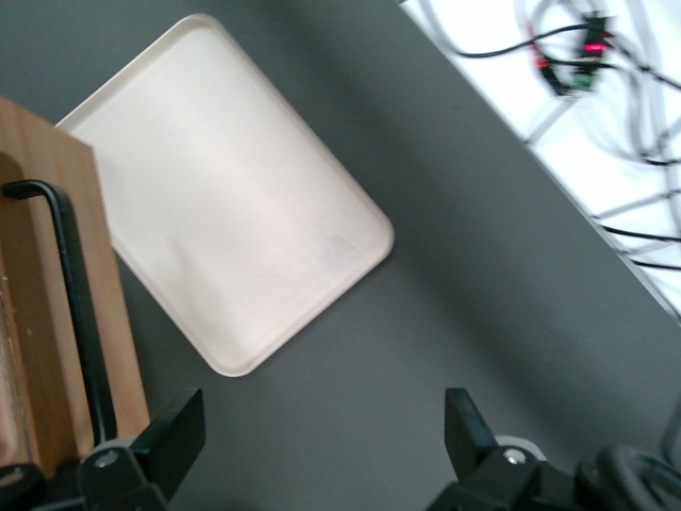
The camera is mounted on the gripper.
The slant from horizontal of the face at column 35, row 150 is 88°.
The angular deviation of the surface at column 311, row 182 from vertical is 89°.
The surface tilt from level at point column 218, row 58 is 0°.
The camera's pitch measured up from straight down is 3°.
